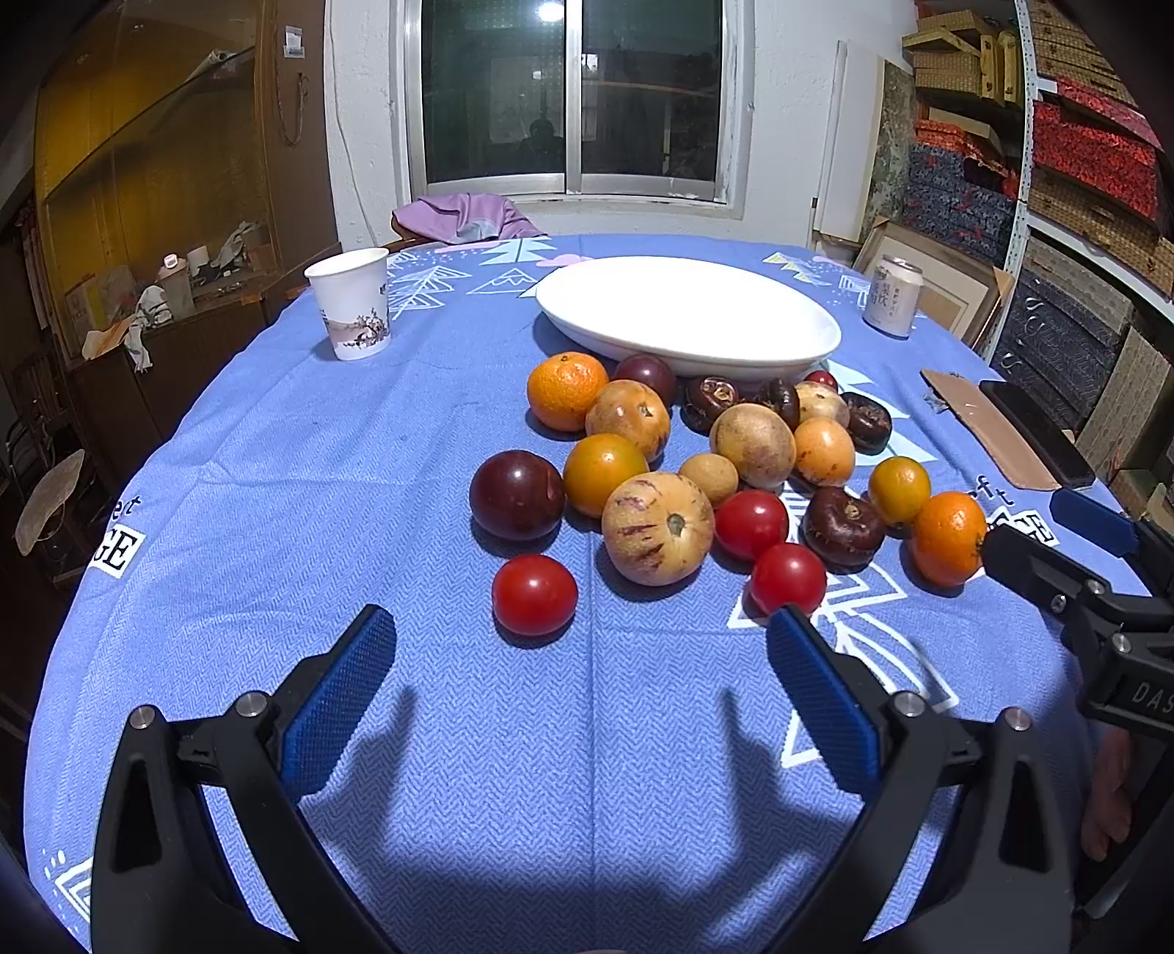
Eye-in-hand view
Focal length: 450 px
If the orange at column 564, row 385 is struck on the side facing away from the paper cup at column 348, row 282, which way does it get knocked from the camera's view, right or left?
Left.
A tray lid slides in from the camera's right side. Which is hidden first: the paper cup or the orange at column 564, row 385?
The orange.
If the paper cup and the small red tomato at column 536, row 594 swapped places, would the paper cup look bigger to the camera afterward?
Yes.
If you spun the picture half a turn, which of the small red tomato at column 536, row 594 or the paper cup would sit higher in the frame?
The small red tomato.
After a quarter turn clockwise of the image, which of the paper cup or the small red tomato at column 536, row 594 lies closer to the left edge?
The small red tomato.
